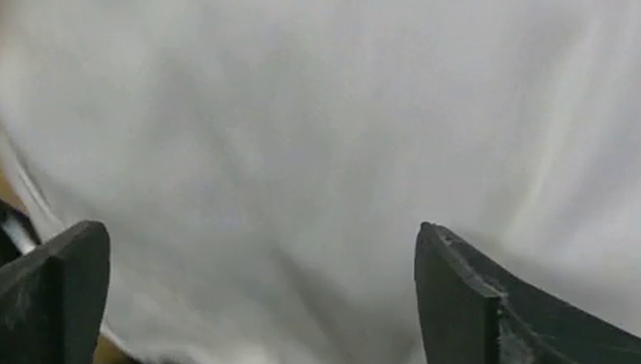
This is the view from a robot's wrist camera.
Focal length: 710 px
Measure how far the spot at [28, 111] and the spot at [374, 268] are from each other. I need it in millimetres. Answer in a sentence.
The straight-line distance between the spot at [28, 111] and the spot at [374, 268] is 102 millimetres.
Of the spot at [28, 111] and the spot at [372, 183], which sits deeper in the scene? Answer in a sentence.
Looking at the spot at [28, 111] and the spot at [372, 183], the one further back is the spot at [28, 111].
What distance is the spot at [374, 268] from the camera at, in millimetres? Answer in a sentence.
The camera sees the spot at [374, 268] at a depth of 164 millimetres.
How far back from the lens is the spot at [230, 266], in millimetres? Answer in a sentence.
The spot at [230, 266] has a depth from the camera of 183 millimetres.
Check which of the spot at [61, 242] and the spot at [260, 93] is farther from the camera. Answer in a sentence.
Looking at the spot at [61, 242] and the spot at [260, 93], the one further back is the spot at [260, 93].
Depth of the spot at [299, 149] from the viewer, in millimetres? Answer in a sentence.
Along the camera's viewing axis, the spot at [299, 149] is 166 millimetres out.
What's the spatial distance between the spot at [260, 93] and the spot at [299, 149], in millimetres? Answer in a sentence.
The real-world distance between the spot at [260, 93] and the spot at [299, 149] is approximately 16 millimetres.
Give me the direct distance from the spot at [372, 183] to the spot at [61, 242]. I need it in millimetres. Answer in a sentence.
The direct distance between the spot at [372, 183] and the spot at [61, 242] works out to 70 millimetres.
